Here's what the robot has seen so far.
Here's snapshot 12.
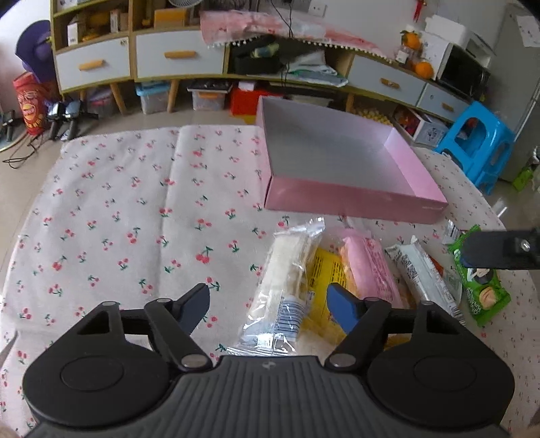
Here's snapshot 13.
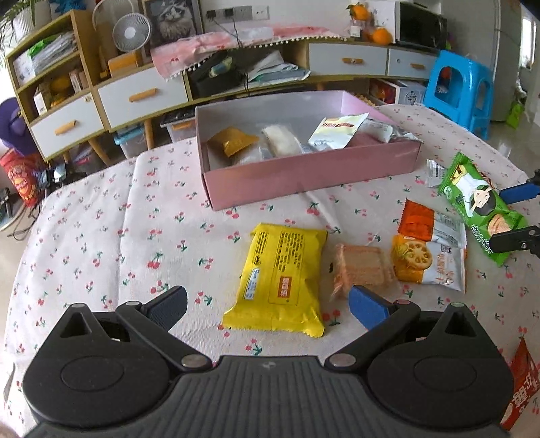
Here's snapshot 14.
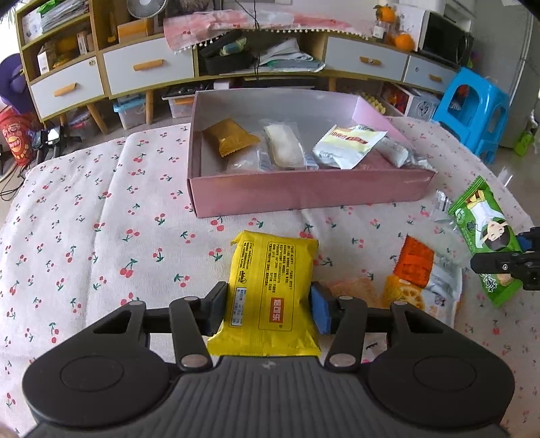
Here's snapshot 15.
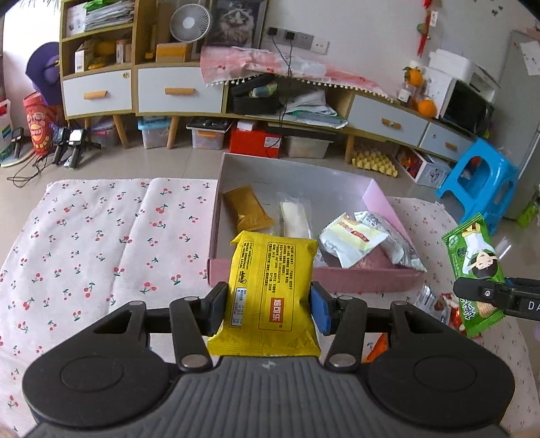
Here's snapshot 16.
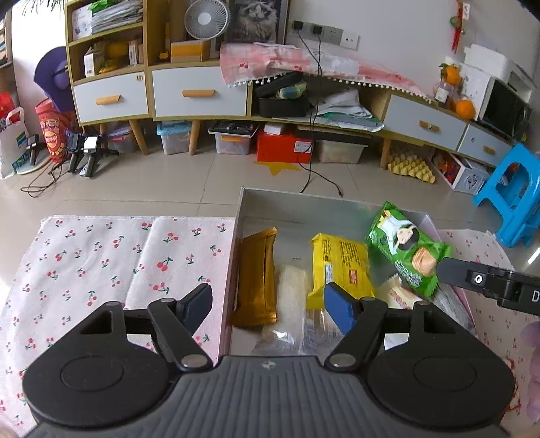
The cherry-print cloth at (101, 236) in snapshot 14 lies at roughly 19.9cm from the camera.
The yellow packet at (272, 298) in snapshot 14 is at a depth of 13.4cm.
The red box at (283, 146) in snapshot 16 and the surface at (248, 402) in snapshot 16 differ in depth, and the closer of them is the surface at (248, 402) in snapshot 16.
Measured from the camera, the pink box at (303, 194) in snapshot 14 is 21.6cm away.
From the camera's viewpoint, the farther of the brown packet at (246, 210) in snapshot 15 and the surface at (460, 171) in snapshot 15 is the surface at (460, 171) in snapshot 15.
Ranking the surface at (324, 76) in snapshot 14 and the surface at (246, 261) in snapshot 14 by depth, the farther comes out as the surface at (324, 76) in snapshot 14.
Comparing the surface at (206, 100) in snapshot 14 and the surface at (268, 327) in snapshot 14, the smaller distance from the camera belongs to the surface at (268, 327) in snapshot 14.
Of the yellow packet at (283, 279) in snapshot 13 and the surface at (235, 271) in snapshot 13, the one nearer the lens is the yellow packet at (283, 279) in snapshot 13.
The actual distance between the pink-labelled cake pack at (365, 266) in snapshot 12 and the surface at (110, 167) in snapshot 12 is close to 31.1cm.
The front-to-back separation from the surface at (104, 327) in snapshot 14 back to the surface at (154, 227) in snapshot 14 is 13.8cm.
